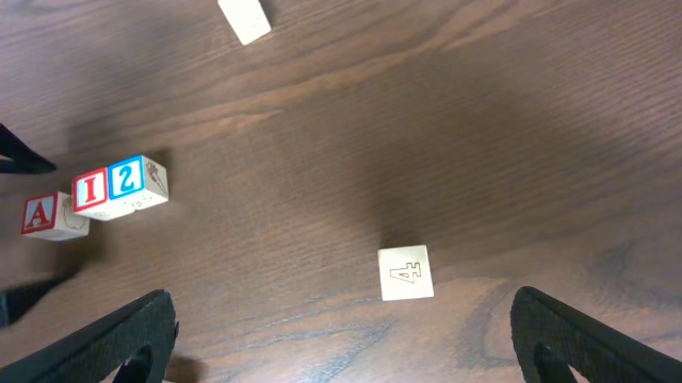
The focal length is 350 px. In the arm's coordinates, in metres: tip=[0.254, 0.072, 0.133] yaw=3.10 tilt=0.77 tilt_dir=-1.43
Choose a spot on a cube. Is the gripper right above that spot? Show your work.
Cube: pixel (96, 206)
Going straight down, the gripper lands at: (377, 311)
Gap right in the image ≈ -0.202 m
Gap up in the image ≈ 0.071 m
Image right, in the arm's axes = (cos(yaw), sin(yaw)) = (cos(3.10), sin(3.10)) = (-0.999, 0.042)
Image up, in the arm's axes = (-sin(yaw), cos(yaw)) = (-0.042, -0.999)
Move = gap right × image right + gap up × image up = -0.202 × (-0.999, 0.042) + 0.071 × (-0.042, -0.999) = (0.199, -0.079) m
Target = tip + move = (0.254, 0.072) + (0.199, -0.079) = (0.453, -0.007) m
Distance to move = √(0.199² + (-0.079)²) = 0.214 m
Lined up (within 0.02 m)? 0.214 ≥ 0.02, so no
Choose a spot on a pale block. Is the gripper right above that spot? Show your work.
Pale block: pixel (257, 27)
Going straight down, the gripper lands at: (377, 311)
Gap right in the image ≈ -0.097 m
Gap up in the image ≈ 0.236 m
Image right, in the arm's axes = (cos(yaw), sin(yaw)) = (cos(3.10), sin(3.10)) = (-0.999, 0.042)
Image up, in the arm's axes = (-sin(yaw), cos(yaw)) = (-0.042, -0.999)
Move = gap right × image right + gap up × image up = -0.097 × (-0.999, 0.042) + 0.236 × (-0.042, -0.999) = (0.087, -0.240) m
Target = tip + move = (0.254, 0.072) + (0.087, -0.240) = (0.341, -0.168) m
Distance to move = √(0.087² + (-0.240)²) = 0.255 m
Lined up (within 0.02 m)? 0.255 ≥ 0.02, so no
